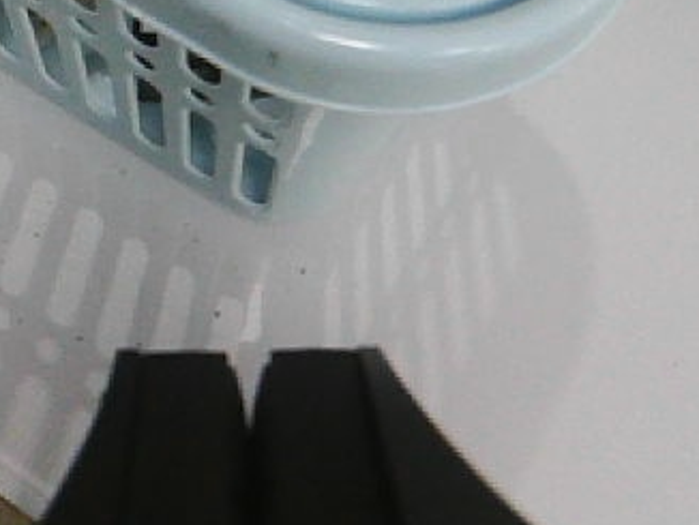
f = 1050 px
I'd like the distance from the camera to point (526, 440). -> 36.6cm
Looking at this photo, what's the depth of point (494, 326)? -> 37.6cm
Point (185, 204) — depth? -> 36.8cm
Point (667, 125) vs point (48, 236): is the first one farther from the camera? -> yes
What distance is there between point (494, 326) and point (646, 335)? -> 5.3cm
